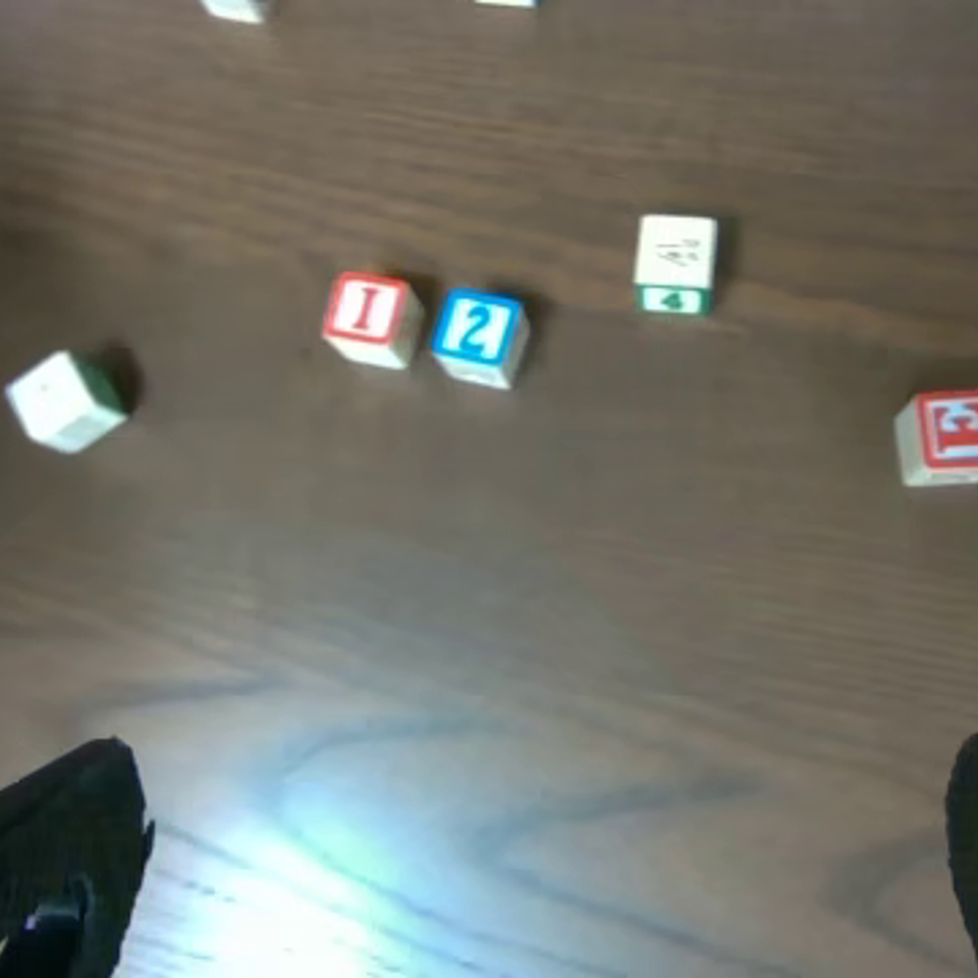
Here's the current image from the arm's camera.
<question>Is the Euclidean distance from the gripper fingertips to the blue-marked cube at [476, 338] at most 60 cm?
Options: Yes | No</question>
<answer>Yes</answer>
<question>Which way must the red-faced cube at [373, 316] move, left or right in the image, to line up with the gripper?
Options: left | right</question>
<answer>right</answer>
